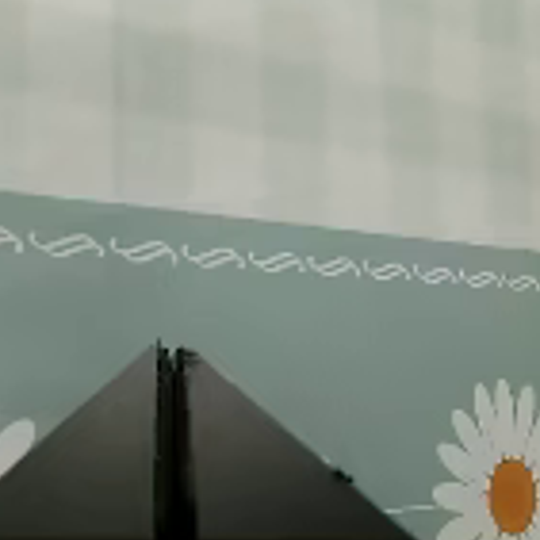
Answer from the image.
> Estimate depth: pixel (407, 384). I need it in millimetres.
~456 mm
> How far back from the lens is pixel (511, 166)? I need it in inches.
~20.8 in
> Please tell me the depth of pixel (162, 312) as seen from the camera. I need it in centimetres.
~37.2 cm
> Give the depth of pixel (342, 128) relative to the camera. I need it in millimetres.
~449 mm
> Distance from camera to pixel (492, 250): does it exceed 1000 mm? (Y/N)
N
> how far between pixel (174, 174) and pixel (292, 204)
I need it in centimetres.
~6.5 cm
